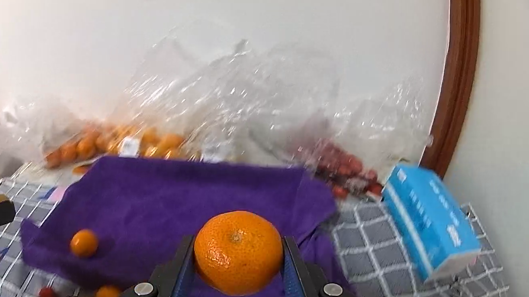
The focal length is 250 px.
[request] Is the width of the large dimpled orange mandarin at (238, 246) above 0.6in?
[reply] yes
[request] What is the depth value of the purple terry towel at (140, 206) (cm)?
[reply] 32.1cm
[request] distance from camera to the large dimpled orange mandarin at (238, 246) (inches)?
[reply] 3.9in
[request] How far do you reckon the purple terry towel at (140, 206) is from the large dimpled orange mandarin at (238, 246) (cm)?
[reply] 26.0cm
